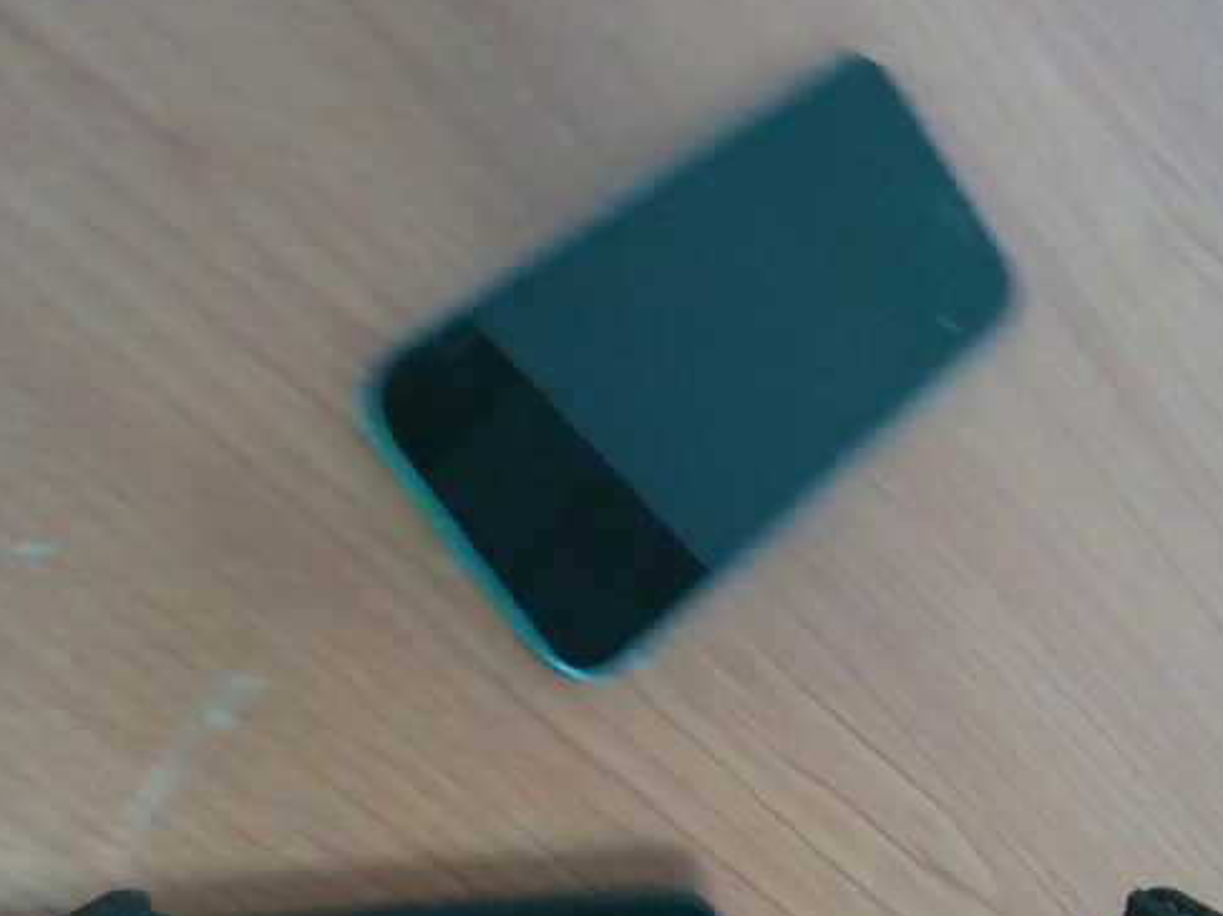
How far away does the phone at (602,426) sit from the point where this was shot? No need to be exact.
19 centimetres
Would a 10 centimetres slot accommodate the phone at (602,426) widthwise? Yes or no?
yes
